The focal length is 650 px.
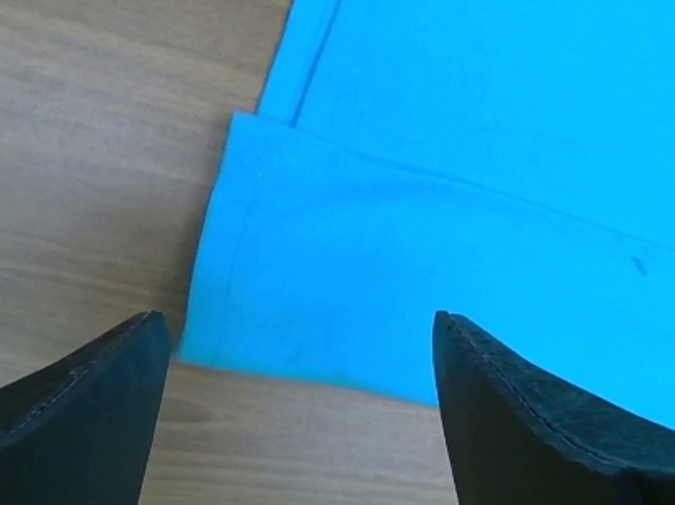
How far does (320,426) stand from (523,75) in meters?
0.160

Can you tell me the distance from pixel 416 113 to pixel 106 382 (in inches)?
6.77

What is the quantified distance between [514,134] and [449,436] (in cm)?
16.1

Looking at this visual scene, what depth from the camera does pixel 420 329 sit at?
252mm

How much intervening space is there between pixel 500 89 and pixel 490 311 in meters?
0.088

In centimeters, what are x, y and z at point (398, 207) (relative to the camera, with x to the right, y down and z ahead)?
(2.3, -1.7, 24.6)

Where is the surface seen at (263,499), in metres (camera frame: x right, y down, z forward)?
(-0.028, 0.092, 0.239)

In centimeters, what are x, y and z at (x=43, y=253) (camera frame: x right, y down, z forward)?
(-9.7, 0.0, 21.0)

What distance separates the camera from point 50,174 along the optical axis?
0.209m

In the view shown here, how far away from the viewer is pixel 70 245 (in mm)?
213

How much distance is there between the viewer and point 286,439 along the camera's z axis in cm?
24.0

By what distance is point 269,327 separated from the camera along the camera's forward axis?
0.232 m

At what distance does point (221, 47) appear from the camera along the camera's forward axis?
0.223 meters

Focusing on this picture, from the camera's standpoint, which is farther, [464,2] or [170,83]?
[464,2]

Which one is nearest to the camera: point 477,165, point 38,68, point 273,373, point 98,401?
point 98,401

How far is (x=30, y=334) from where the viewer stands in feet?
0.692

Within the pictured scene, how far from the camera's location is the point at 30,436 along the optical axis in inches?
3.15

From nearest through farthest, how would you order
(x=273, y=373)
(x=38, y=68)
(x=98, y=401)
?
(x=98, y=401), (x=38, y=68), (x=273, y=373)

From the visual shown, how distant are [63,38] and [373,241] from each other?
0.127 m

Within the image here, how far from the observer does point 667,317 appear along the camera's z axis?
0.288 m

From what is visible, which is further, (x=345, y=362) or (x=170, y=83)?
(x=345, y=362)

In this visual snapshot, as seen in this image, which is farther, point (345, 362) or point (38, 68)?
point (345, 362)

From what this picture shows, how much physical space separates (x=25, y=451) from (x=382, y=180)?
0.181 m
